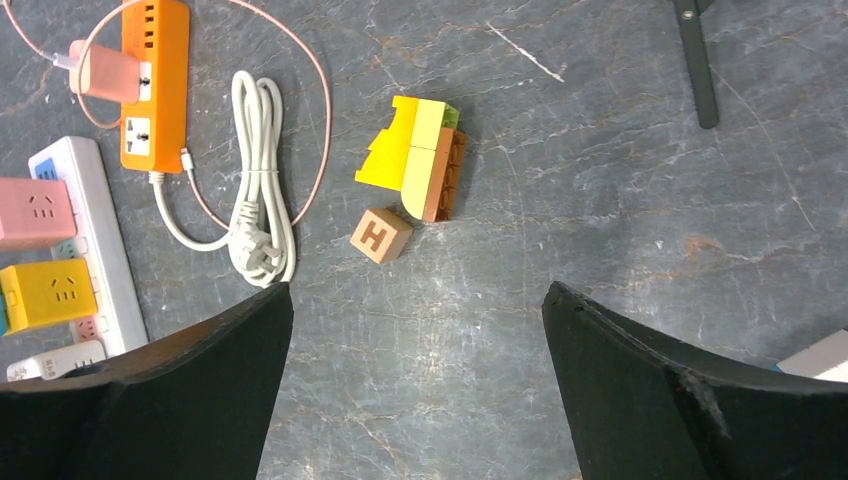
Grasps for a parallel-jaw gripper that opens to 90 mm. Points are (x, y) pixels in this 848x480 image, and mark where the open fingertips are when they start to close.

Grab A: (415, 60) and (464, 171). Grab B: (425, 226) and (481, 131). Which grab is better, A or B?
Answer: B

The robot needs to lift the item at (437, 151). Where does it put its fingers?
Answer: [[386, 121], [475, 185]]

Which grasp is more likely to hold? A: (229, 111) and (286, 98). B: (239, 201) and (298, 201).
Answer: B

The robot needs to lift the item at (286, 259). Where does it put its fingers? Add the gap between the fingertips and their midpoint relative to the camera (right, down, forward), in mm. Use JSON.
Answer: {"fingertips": [[235, 187], [304, 171]], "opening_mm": 77, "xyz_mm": [-133, -53, 373]}

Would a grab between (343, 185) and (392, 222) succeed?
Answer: No

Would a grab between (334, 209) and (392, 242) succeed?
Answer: No

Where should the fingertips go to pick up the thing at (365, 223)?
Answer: [[359, 215], [419, 251]]

